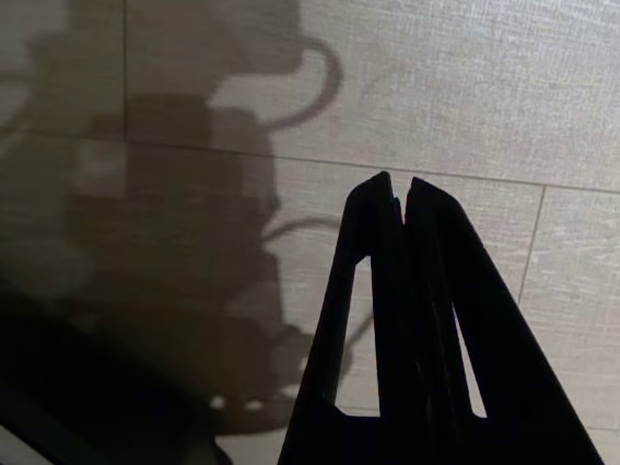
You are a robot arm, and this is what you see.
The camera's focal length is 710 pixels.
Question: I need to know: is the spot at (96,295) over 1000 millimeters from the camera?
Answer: No.

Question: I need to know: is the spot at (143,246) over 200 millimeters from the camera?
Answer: Yes.

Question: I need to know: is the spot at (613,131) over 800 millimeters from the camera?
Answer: No.

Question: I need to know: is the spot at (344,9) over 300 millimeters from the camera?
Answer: Yes.

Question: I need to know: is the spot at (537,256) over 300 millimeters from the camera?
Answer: Yes.

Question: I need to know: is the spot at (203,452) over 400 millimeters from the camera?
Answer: Yes.

